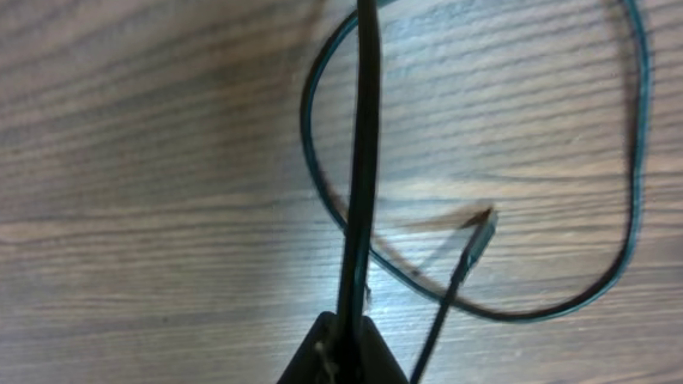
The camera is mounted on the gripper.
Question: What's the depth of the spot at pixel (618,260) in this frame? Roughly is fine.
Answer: 9 in

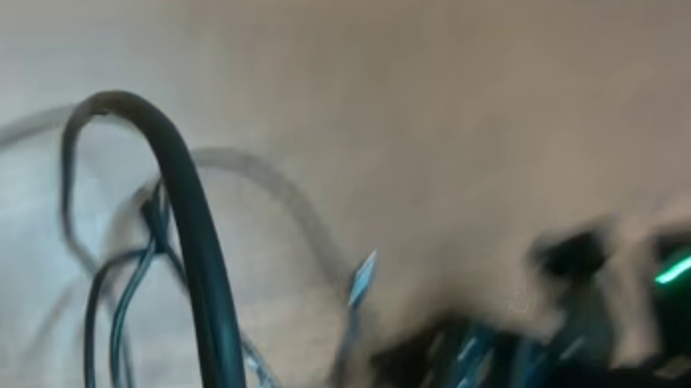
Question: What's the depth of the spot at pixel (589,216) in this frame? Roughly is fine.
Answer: 23 in

